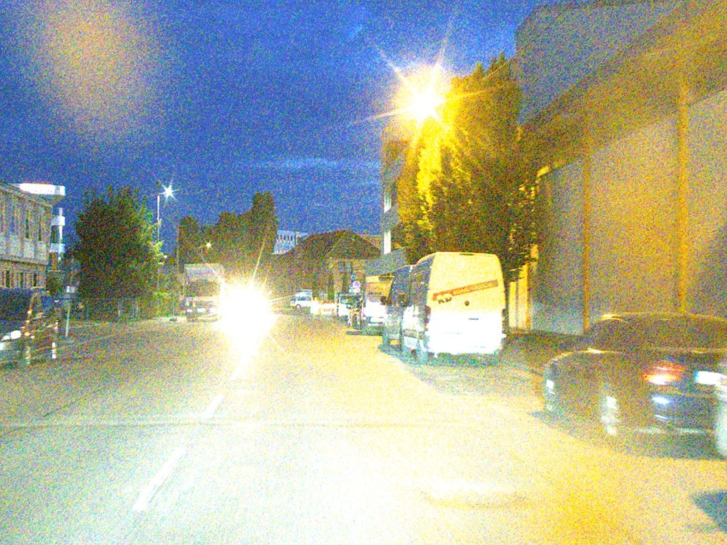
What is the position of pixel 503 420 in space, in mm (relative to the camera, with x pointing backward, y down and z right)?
(-13433, 1797, 1787)

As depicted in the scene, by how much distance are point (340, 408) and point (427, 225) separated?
33.6 metres

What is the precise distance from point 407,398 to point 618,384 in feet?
17.0

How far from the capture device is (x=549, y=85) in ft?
195

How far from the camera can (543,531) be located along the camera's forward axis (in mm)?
6907

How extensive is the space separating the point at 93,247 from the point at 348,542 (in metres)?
70.2

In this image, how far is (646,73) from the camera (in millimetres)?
28714

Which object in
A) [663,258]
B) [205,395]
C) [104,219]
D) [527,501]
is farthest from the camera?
[104,219]

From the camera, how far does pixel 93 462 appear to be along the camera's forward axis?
952 cm

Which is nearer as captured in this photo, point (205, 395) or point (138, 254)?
point (205, 395)

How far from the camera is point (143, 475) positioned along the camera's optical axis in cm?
870

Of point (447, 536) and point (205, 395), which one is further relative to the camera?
point (205, 395)

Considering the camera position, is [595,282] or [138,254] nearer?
[595,282]

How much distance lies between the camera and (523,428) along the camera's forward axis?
12633 mm

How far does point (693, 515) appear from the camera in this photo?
7.61m

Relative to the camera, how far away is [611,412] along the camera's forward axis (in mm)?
11710

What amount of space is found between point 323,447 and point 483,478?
210 cm

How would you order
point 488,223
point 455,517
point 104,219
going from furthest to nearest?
point 104,219 → point 488,223 → point 455,517

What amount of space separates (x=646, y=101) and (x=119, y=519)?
83.3 feet

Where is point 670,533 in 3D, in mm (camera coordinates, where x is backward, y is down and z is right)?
(-6909, 1623, 1994)

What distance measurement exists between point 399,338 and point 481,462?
23996 mm

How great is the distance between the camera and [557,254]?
38643 mm

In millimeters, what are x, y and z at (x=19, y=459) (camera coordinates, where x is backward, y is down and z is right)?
(-9661, 1673, -3228)
